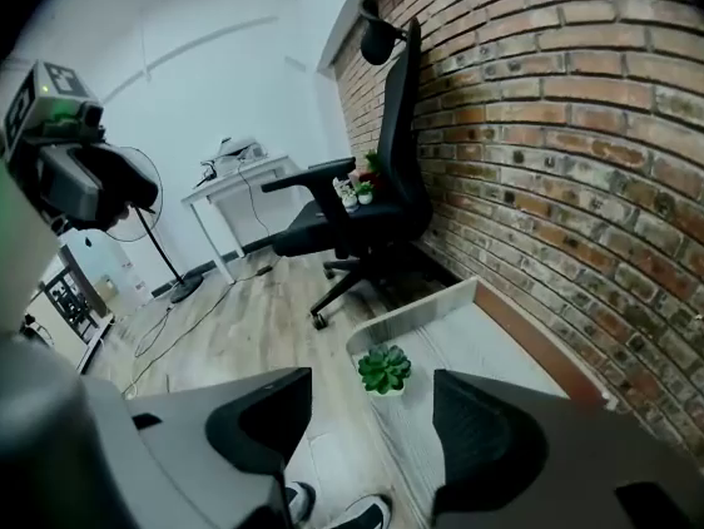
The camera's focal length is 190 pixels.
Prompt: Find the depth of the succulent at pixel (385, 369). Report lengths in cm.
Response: It's 23.9 cm away.

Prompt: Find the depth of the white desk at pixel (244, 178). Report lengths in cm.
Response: It's 103.0 cm away.

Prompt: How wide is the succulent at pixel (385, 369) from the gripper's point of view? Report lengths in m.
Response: Roughly 0.070 m.

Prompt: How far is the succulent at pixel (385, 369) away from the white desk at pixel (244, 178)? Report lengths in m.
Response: Close to 1.401 m.

